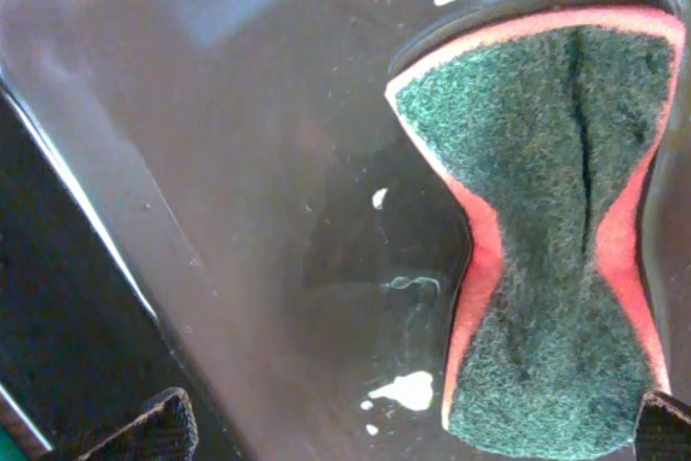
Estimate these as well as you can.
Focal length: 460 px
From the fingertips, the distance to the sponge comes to 6.5 centimetres.
